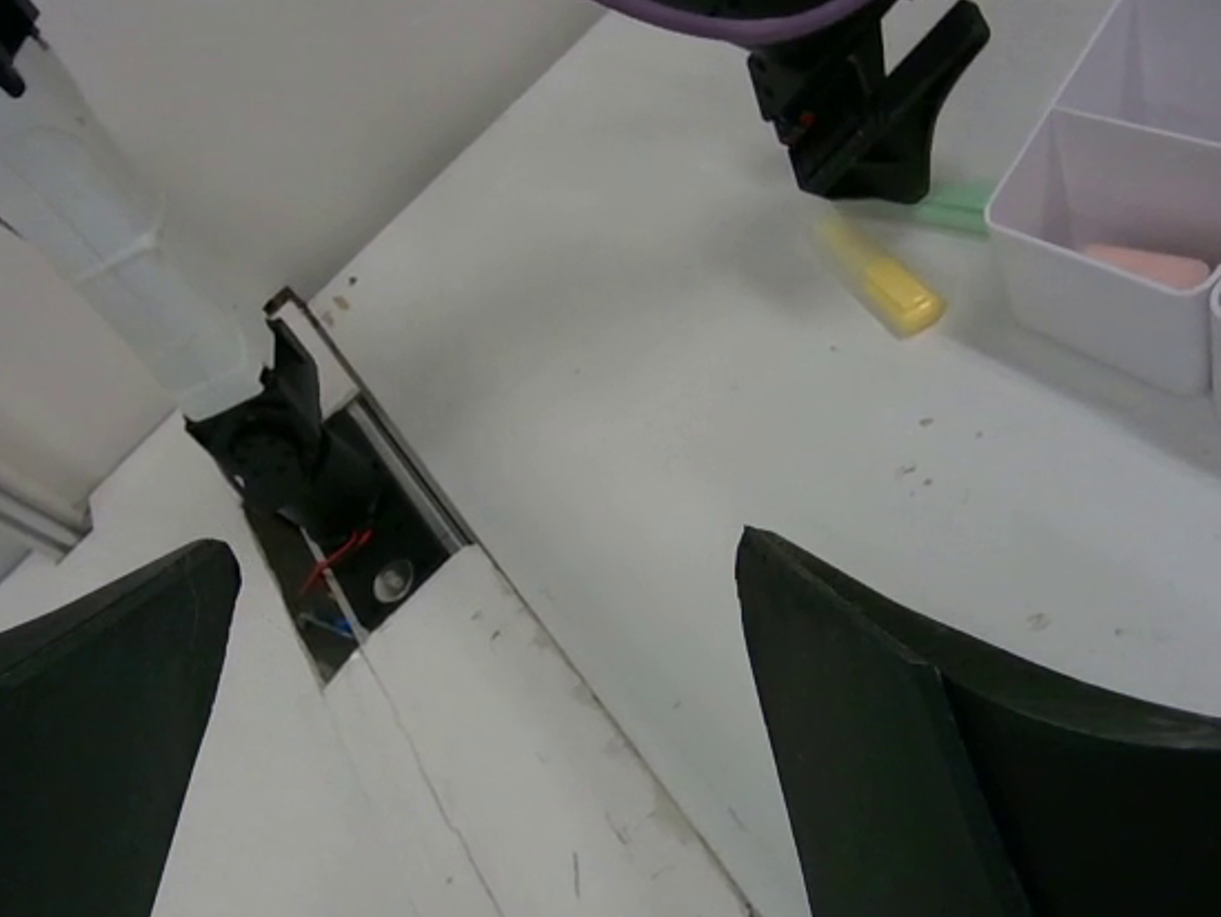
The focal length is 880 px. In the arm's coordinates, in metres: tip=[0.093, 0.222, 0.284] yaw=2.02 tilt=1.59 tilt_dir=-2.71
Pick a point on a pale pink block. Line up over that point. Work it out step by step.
Pale pink block: pixel (1168, 269)
Where the gripper would land: (883, 897)
Gap right in the image ≈ 0.179 m
Gap up in the image ≈ 0.192 m
Image right, in the arm's axes = (cos(yaw), sin(yaw)) = (cos(2.02), sin(2.02)) = (-0.434, 0.901)
Image up, in the arm's axes = (-sin(yaw), cos(yaw)) = (-0.901, -0.434)
Move = gap right × image right + gap up × image up = 0.179 × (-0.434, 0.901) + 0.192 × (-0.901, -0.434) = (-0.251, 0.078) m
New position = tip + move = (0.093, 0.222) + (-0.251, 0.078) = (-0.158, 0.300) m
Distance to move = √((-0.251)² + 0.078²) = 0.263 m
Already lined up (within 0.02 m)? 0.263 ≥ 0.02, so no
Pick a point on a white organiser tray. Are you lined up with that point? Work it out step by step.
White organiser tray: pixel (1119, 163)
Where the gripper would land: (883, 897)
Gap right in the image ≈ 0.180 m
Gap up in the image ≈ 0.230 m
Image right, in the arm's axes = (cos(yaw), sin(yaw)) = (cos(2.02), sin(2.02)) = (-0.434, 0.901)
Image up, in the arm's axes = (-sin(yaw), cos(yaw)) = (-0.901, -0.434)
Move = gap right × image right + gap up × image up = 0.180 × (-0.434, 0.901) + 0.230 × (-0.901, -0.434) = (-0.285, 0.062) m
New position = tip + move = (0.093, 0.222) + (-0.285, 0.062) = (-0.192, 0.284) m
Distance to move = √((-0.285)² + 0.062²) = 0.292 m
Lined up (within 0.02 m)? 0.292 ≥ 0.02, so no
